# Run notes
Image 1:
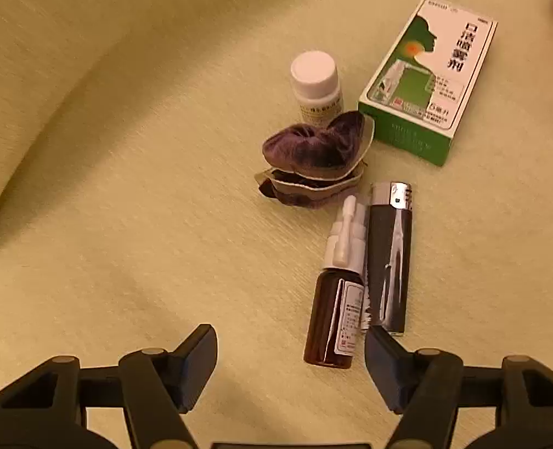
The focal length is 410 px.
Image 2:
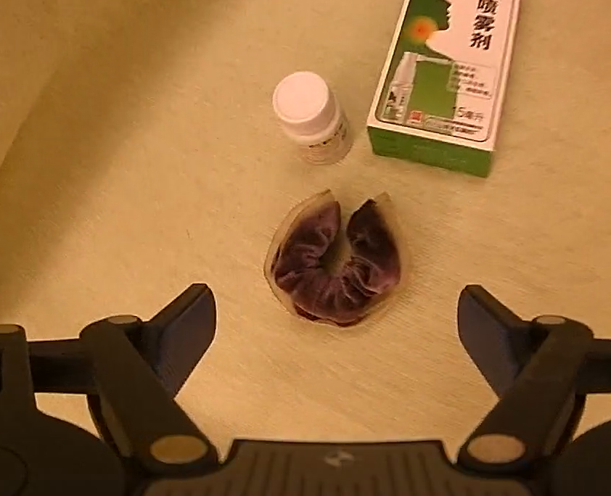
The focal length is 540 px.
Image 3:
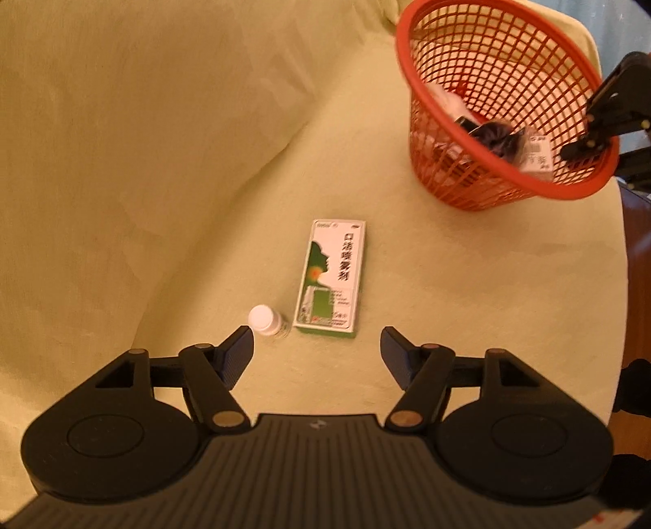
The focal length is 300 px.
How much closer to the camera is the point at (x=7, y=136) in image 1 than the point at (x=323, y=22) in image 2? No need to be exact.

55 mm

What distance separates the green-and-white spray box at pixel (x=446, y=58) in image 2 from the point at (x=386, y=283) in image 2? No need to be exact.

96 mm

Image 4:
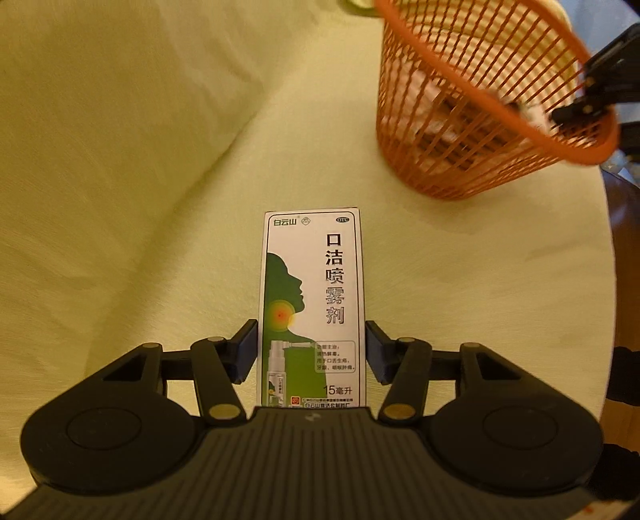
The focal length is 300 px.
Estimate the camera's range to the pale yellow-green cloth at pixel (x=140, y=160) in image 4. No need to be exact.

204 mm

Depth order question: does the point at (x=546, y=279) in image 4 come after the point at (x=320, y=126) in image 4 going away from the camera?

No

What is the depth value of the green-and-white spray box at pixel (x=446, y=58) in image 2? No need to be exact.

206 mm

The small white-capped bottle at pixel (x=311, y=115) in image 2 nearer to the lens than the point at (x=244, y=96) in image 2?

Yes

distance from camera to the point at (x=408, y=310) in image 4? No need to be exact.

226 mm

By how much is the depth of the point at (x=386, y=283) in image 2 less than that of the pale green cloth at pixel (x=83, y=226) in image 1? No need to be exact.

44 mm

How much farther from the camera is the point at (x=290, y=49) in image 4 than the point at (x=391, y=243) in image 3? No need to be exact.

95 mm

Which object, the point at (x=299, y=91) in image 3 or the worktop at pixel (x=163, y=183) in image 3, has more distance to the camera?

The point at (x=299, y=91) in image 3

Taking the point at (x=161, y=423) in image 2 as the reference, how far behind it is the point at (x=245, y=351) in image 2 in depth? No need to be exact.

155 mm

